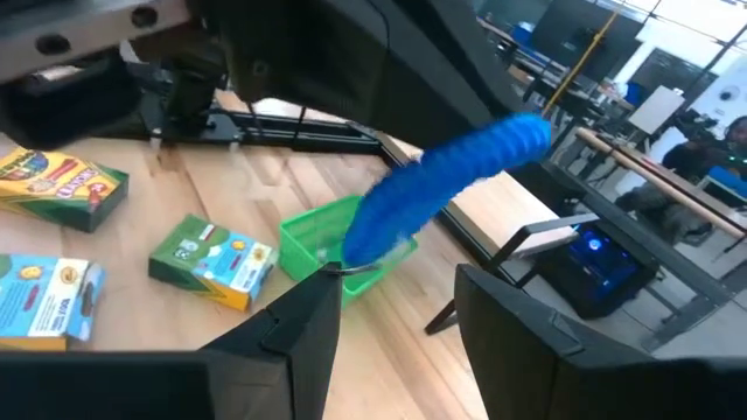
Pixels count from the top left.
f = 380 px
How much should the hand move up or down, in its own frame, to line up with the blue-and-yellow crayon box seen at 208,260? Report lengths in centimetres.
Go 11.6 centimetres down.

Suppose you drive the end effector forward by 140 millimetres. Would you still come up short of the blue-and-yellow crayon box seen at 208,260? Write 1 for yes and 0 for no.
1

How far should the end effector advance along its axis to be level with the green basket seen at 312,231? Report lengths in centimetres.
32.5 centimetres along the approach axis.

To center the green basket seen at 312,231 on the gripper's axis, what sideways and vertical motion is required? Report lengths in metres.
Move 0.083 metres to the left and 0.128 metres down.

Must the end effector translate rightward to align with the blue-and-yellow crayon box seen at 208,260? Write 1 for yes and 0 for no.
0

